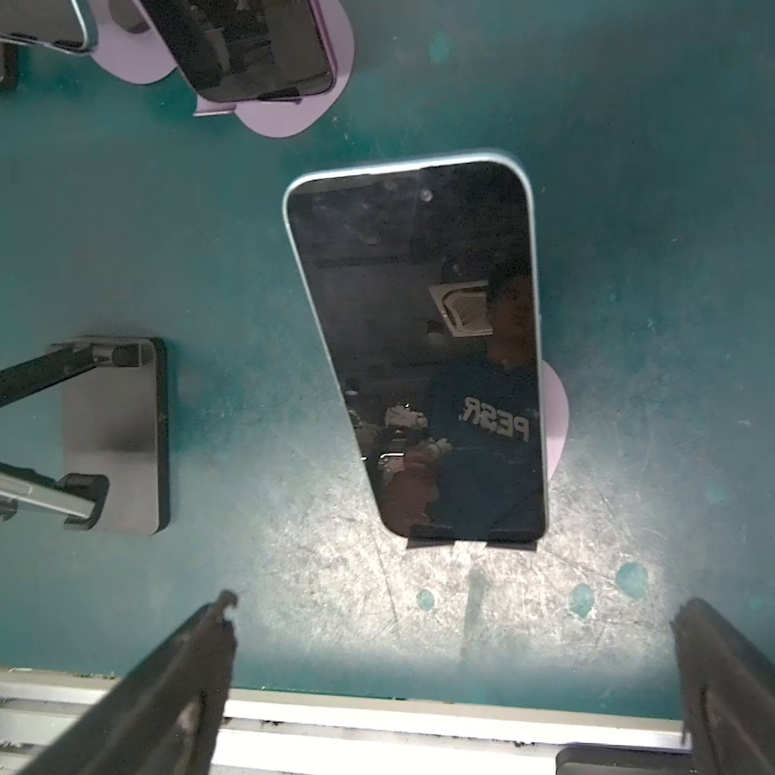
[request] In this frame, does nudging the lilac stand located at (x=272, y=118) right put more distance between it and the gripper? (yes/no)
[reply] No
[request] Imagine someone sliding the phone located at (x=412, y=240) over to the lilac stand located at (x=272, y=118). Right or left, in the image?
[reply] Left
[request] Tell me whether the phone has to head closer to the camera or farther from the camera to reach the lilac stand located at (x=272, y=118).
[reply] Farther
[request] Going by the picture alone, is the lilac stand located at (x=272, y=118) up or down from the phone? One word.
[reply] Up
